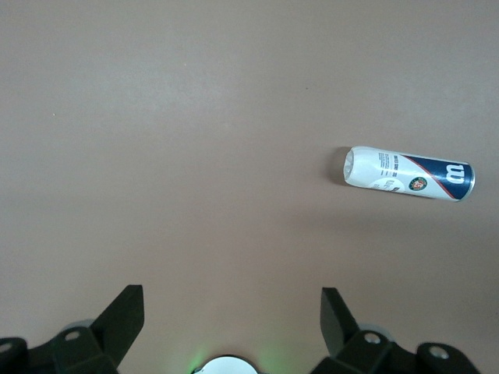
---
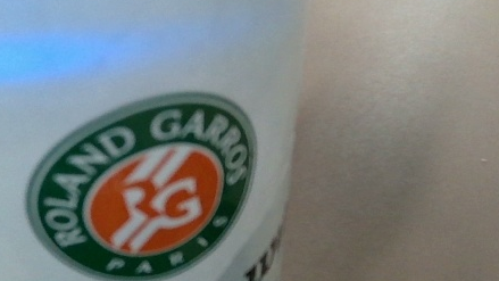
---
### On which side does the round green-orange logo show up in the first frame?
right

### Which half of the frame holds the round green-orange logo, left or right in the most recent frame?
left

